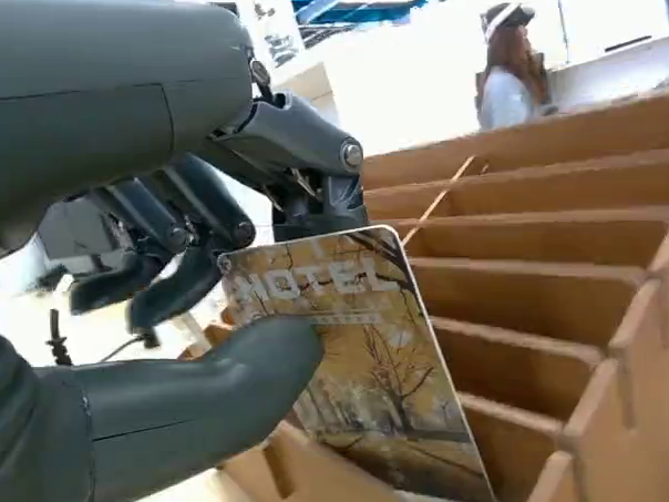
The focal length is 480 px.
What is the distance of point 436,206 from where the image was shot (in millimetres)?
224

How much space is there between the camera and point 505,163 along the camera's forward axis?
229mm

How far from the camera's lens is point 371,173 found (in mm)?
299

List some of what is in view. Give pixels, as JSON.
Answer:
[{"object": "card", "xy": [363, 368]}]

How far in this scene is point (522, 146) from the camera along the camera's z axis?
0.221 metres

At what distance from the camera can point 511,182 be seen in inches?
7.95

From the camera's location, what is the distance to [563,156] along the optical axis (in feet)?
0.681

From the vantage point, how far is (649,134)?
180mm
